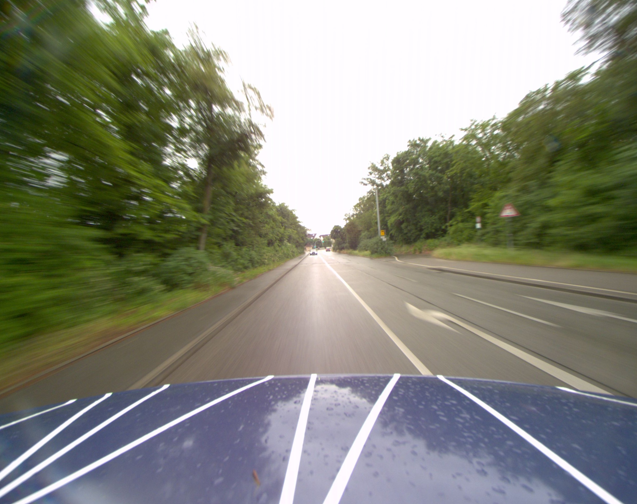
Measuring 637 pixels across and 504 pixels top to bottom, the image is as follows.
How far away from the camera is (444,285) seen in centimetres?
960

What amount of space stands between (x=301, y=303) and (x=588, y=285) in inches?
341

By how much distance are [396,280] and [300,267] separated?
12.1m

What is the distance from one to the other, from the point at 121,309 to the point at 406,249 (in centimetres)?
3348

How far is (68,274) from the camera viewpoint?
5213 millimetres

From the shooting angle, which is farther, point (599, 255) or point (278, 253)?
point (278, 253)

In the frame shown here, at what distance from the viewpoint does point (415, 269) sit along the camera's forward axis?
1621 centimetres

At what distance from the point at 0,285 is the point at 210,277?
5510mm

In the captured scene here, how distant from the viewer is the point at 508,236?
16.3 metres

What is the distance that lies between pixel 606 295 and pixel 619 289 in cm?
105

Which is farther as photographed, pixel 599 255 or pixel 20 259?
pixel 599 255

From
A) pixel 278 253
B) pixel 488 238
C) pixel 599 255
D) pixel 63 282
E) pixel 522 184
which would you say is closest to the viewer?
pixel 63 282

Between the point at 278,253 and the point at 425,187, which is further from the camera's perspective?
the point at 425,187

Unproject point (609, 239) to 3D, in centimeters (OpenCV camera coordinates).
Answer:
(1146, -47, 988)

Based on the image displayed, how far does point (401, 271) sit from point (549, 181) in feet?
32.4

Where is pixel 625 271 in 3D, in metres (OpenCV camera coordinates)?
(10.18, 0.64, 8.34)

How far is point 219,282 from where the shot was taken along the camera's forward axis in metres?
9.50

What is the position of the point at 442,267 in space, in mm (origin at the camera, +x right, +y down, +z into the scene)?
(7770, 951, 15505)

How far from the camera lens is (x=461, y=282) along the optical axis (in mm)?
10326

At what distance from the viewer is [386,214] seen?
46.1 meters

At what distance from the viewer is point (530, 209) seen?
49.7 feet

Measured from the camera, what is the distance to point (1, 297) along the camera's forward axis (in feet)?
14.3

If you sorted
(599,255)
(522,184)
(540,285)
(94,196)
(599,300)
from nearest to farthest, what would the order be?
(599,300) → (94,196) → (540,285) → (599,255) → (522,184)
